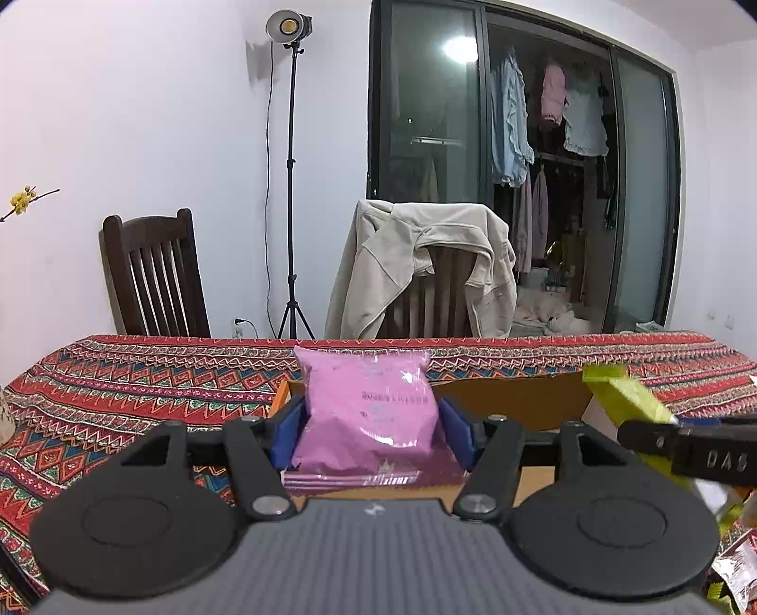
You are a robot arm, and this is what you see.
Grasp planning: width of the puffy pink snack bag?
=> 5.0 cm
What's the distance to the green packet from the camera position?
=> 16.4 cm
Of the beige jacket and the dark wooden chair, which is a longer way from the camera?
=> the beige jacket
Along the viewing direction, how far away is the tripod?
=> 155.2 cm
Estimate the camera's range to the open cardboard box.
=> 31.1 cm
